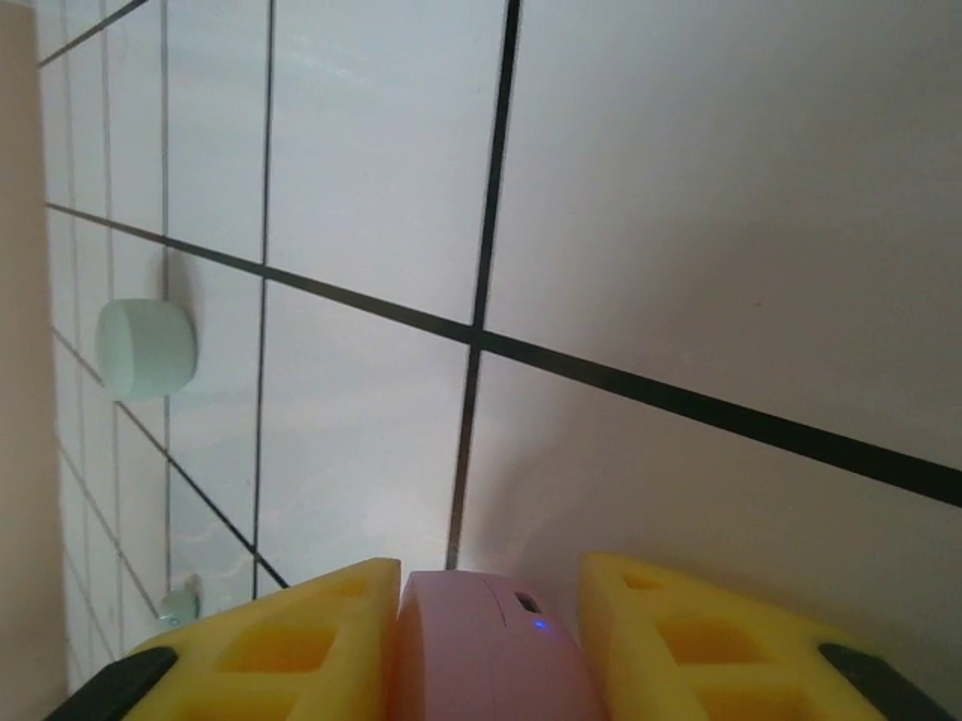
Could the gripper sweep through the whole right half of the photo and hit the mint case at <145, 347>?
No

Is it true that the mint case at <145, 347> is anywhere but the right half of the image?
Yes

Would it be wrong to say the gripper is to the left of the mint earbud at <178, 604> in the wrist camera image?
Yes

